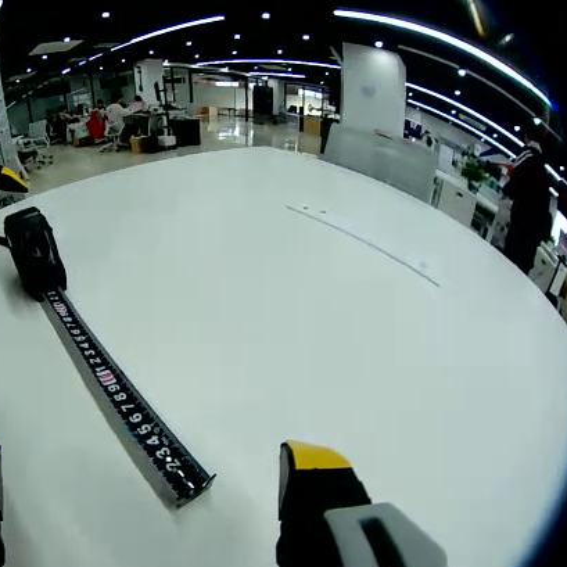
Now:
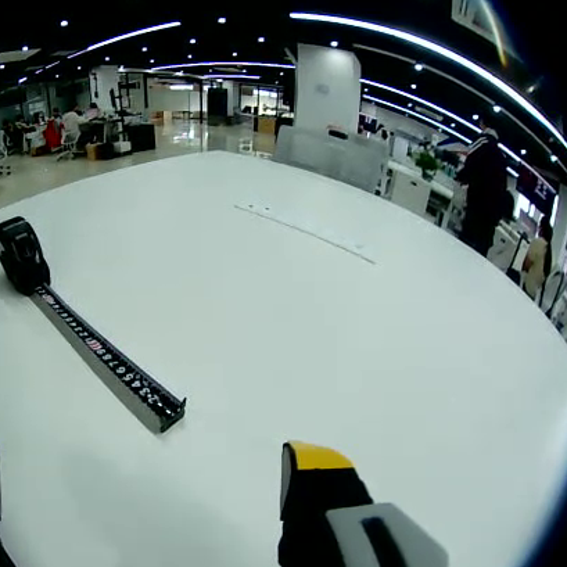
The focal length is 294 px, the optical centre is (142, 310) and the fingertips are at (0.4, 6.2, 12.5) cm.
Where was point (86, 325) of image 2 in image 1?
[93, 338]
